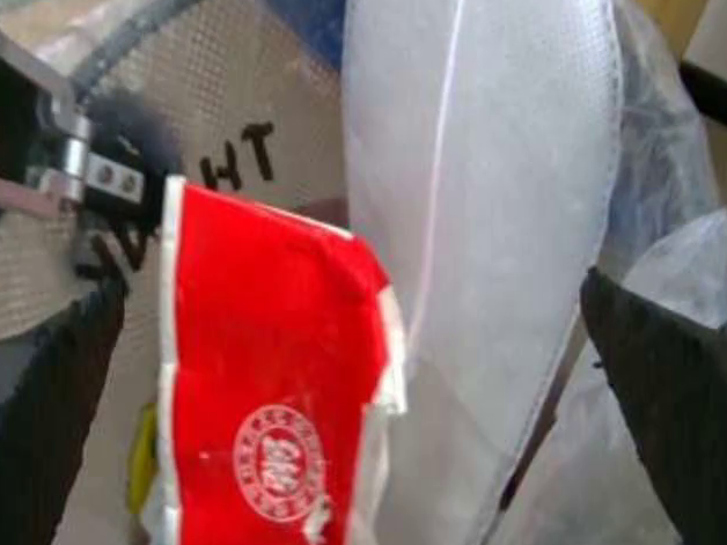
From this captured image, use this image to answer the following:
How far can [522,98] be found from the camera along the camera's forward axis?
0.566 feet

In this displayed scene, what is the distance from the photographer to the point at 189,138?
23.1 centimetres

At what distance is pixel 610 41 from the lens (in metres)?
0.16

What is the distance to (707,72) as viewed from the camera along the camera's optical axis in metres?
1.00

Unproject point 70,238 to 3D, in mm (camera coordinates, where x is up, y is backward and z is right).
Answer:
(10, -208, -113)

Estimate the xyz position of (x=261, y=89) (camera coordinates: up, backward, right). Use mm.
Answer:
(57, -235, -43)

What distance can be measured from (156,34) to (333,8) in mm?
69

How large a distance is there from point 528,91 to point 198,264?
110 mm

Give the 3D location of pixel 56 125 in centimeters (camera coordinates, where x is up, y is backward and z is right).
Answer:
(3.6, -17.5, -9.9)

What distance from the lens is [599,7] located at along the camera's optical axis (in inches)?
6.27

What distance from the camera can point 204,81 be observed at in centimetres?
22.5

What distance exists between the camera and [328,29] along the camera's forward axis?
23.0cm

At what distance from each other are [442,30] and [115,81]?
0.402 ft

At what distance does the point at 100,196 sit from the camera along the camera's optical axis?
0.20 meters

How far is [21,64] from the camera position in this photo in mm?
160

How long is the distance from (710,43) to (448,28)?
1.00 meters
